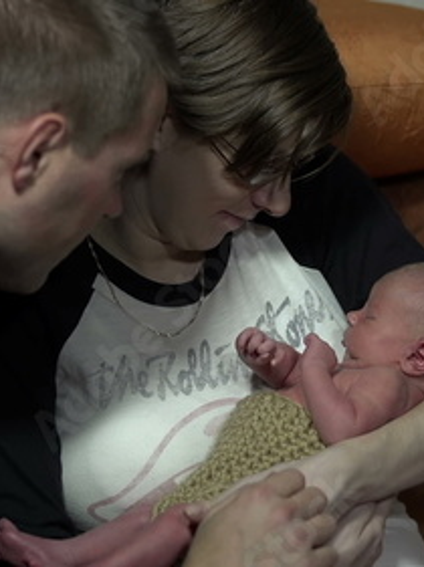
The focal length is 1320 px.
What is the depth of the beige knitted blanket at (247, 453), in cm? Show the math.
Edge pixels: (154, 512), (321, 439)
Physical span ≈ 21.6 cm
Apparent span = √((321 − 154)² + (512 − 439)²) = 182 px
Depth = focal length × physical span ÷ apparent span = 1320 × 21.6 ÷ 182 = 156.7 cm
